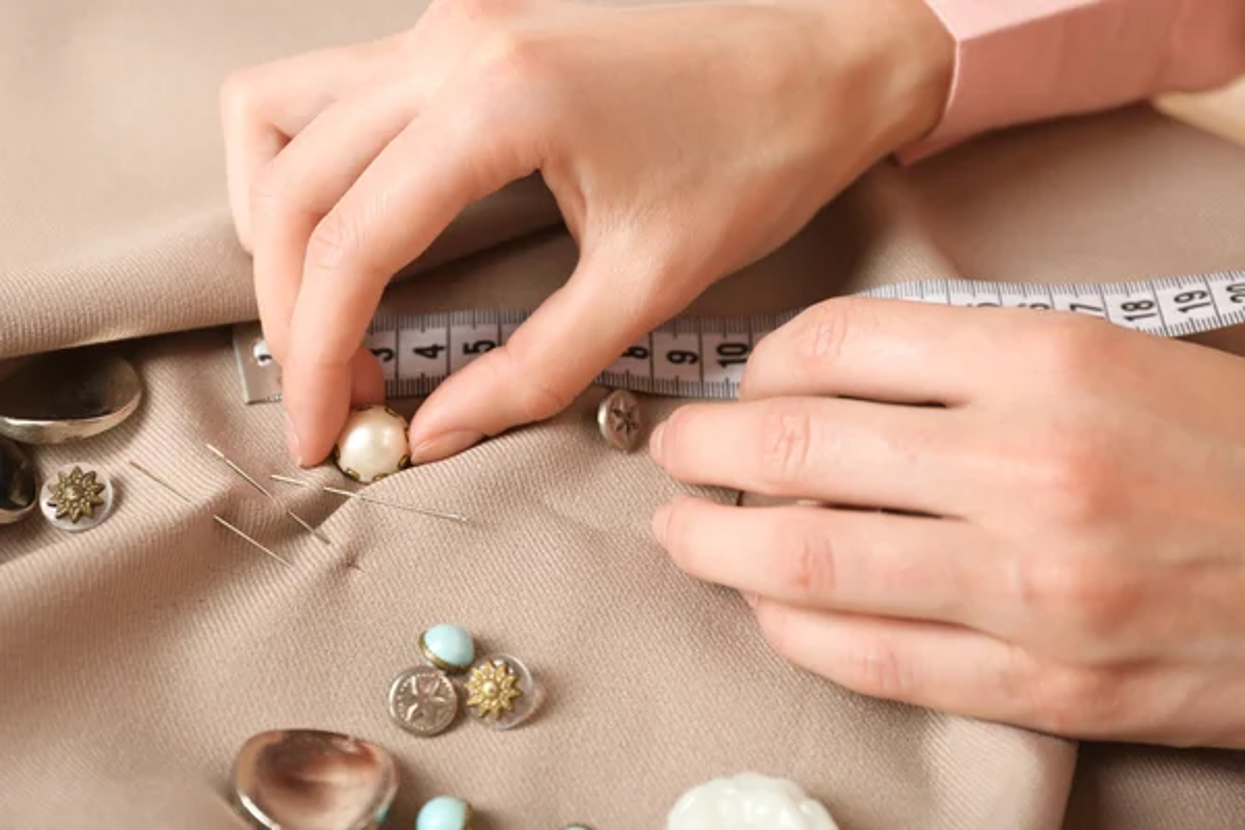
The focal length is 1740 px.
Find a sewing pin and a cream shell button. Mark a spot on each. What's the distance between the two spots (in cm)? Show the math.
Sewing pin: pixel (374, 501), depth ≈ 30.1 cm
Cream shell button: pixel (372, 445), depth ≈ 30.8 cm
Difference in the image plane ≈ 1.0 cm
Depth difference = 30.8 - 30.1 = 0.7 cm
Distance = sqrt(difference in the image plane^2 + depth difference^2) = sqrt(1.0^2 + 0.7^2) = 1.2 cm
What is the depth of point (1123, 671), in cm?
27.6
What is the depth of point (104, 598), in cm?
28.1
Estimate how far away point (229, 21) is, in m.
0.40
